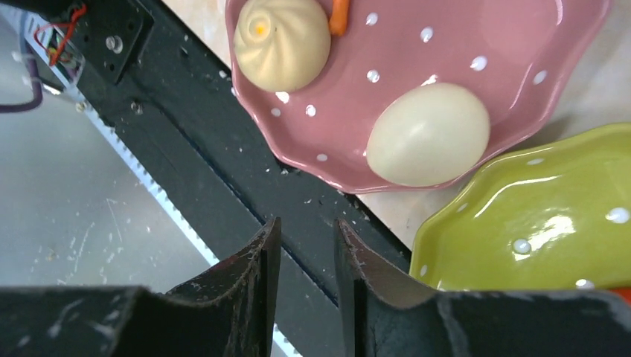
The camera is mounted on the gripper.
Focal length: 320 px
Along the approach vector, what's the offset from the TCP to the pink plate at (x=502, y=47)?
3 inches.
State the distance between the gripper fingertips and the egg at (x=428, y=140).
3 inches.
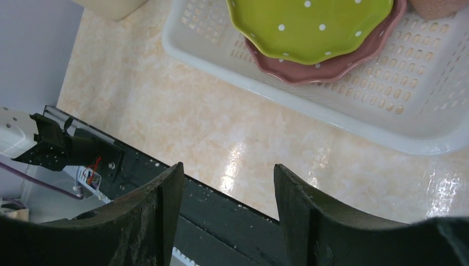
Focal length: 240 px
Along the approach vector, what's the offset from the TCP to the basket at (x=396, y=102)?
5 inches.
State the distance between the gripper fingertips and the green plate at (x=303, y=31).
8 inches.
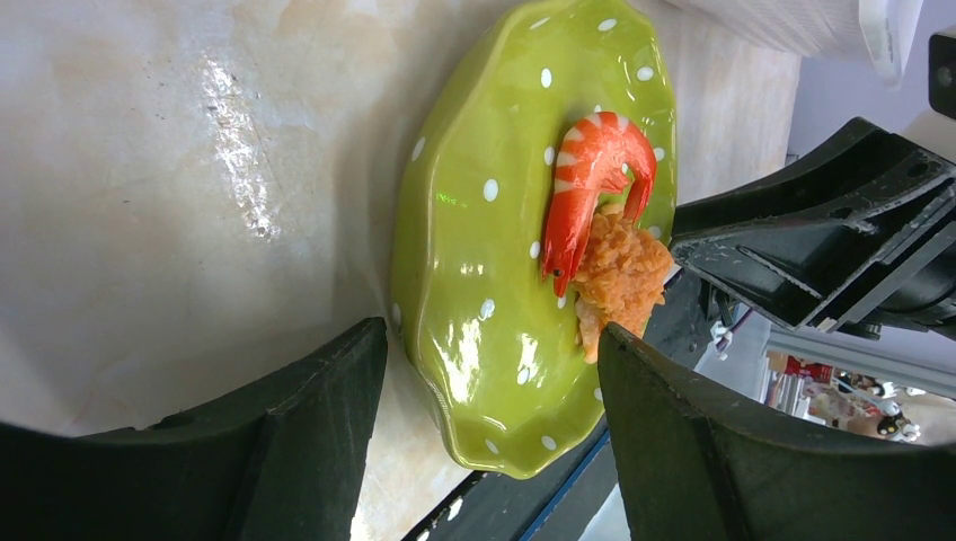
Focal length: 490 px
Along the approach vector, what's the offset from the TCP to the shrimp?
3 inches.
State the distance between the gripper fingertips and the green plate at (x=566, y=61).
4 inches.
